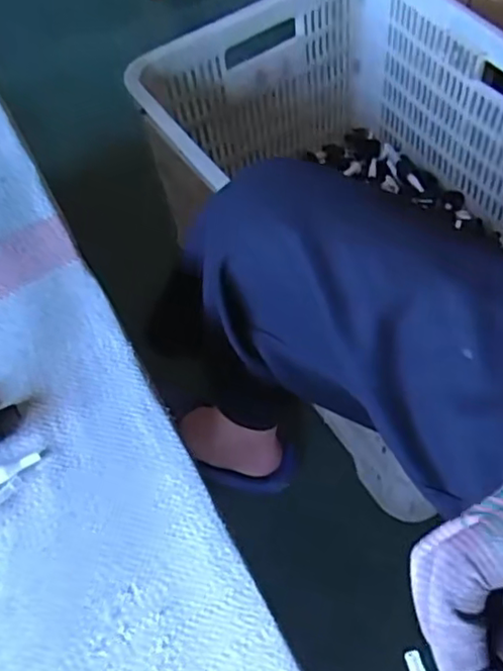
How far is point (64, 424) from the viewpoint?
46.0 cm

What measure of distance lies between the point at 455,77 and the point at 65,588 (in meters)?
0.853

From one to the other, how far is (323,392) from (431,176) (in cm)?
73.8

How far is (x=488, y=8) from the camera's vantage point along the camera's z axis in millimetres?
1040

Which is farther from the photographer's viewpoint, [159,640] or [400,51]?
[400,51]

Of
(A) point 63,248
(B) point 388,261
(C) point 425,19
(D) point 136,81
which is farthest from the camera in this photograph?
(C) point 425,19

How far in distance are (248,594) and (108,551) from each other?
92mm

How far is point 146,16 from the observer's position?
1.679m

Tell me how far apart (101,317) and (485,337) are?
0.925 feet

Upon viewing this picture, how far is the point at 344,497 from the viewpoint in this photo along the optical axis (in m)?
0.846

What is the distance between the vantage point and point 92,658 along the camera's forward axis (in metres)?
0.382

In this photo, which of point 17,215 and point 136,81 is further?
point 136,81

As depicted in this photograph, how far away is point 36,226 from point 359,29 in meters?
0.759

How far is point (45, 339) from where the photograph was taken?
50.2 cm

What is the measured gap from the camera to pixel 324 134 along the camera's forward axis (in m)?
1.143

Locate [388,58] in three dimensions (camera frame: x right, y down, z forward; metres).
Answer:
(0.227, -0.459, 1.070)

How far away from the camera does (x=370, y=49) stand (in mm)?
1106

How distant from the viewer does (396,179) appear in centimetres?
111.7

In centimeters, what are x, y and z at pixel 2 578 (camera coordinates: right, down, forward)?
(-15.3, 15.0, 41.1)

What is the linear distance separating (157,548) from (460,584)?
0.729ft

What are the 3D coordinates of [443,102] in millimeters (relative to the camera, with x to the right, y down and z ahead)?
(296, -358, 993)

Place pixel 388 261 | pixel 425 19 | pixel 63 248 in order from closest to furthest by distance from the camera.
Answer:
1. pixel 388 261
2. pixel 63 248
3. pixel 425 19

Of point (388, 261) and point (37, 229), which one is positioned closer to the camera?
point (388, 261)
